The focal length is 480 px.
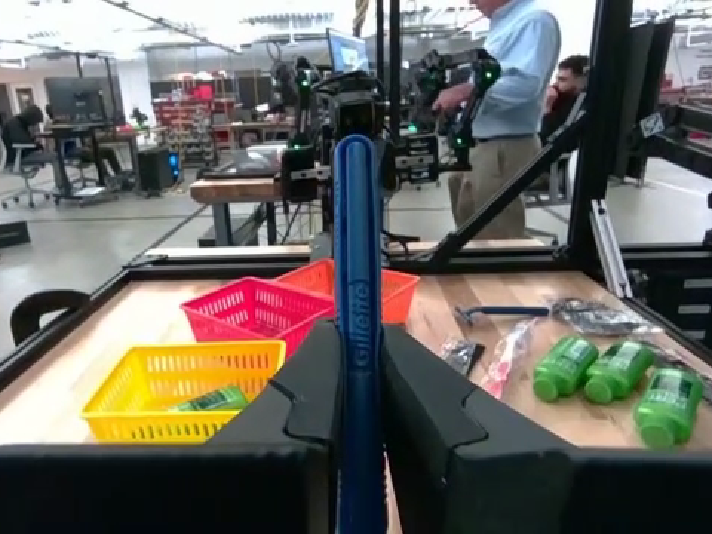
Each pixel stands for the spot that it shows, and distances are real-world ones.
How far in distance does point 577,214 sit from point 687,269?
8.28 inches

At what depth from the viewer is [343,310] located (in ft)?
0.33

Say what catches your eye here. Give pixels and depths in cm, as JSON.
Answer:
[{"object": "upright blue-handled razor", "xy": [353, 297], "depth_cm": 10.1}]

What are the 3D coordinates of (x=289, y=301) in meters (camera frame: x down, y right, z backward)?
(0.047, -0.091, -0.646)

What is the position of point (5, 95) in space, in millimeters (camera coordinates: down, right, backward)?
(-1737, -3547, -4536)

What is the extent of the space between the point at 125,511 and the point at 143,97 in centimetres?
542.4

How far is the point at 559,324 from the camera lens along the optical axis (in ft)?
2.21

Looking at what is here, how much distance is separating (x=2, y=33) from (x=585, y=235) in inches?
219.12

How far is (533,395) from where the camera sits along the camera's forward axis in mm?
512

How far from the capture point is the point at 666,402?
446 mm

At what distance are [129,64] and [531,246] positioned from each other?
4879mm

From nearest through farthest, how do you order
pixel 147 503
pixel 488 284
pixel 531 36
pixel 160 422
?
pixel 147 503, pixel 160 422, pixel 488 284, pixel 531 36

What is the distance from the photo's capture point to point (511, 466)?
0.05m

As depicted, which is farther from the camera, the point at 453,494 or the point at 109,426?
the point at 109,426

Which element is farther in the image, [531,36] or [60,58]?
[60,58]

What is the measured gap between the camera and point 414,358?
86mm

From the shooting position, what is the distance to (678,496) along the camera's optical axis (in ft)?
0.12

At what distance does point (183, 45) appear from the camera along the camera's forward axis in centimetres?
449.3
